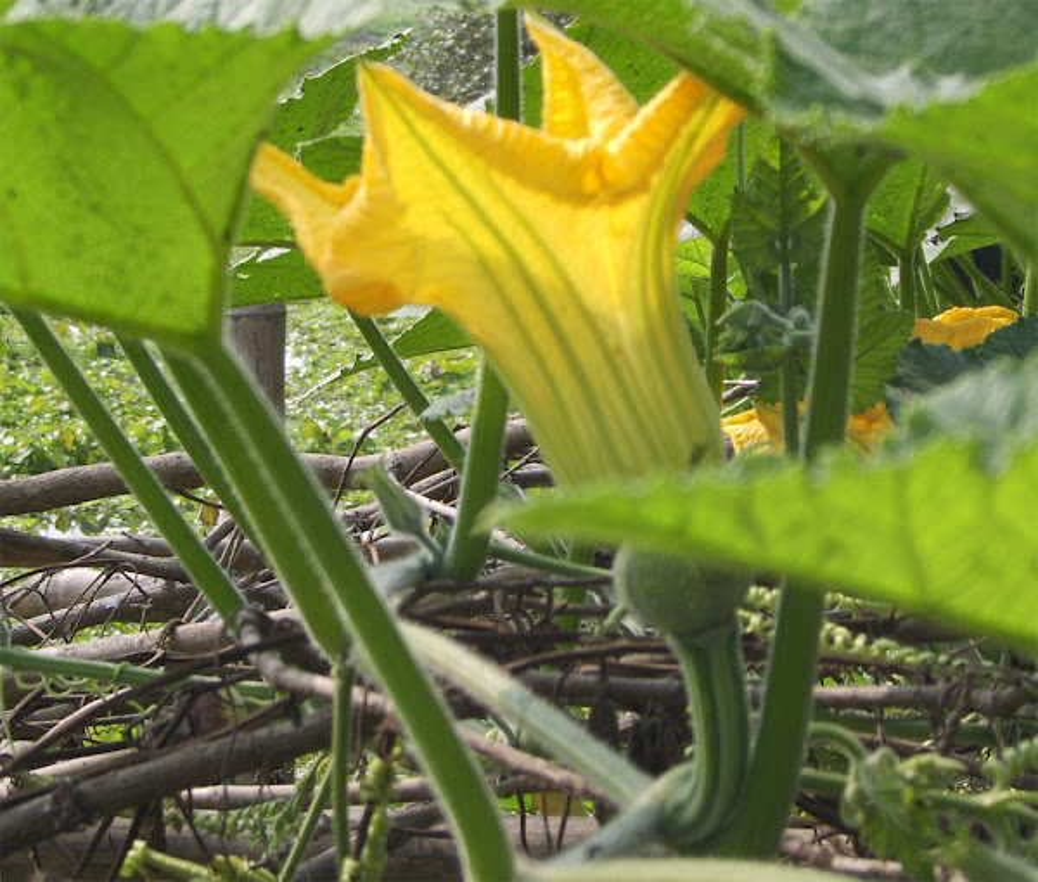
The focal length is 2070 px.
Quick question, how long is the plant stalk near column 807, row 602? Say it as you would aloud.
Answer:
eighteen centimetres
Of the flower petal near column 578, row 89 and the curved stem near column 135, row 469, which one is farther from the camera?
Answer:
the curved stem
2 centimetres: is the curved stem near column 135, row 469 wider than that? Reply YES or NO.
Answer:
NO
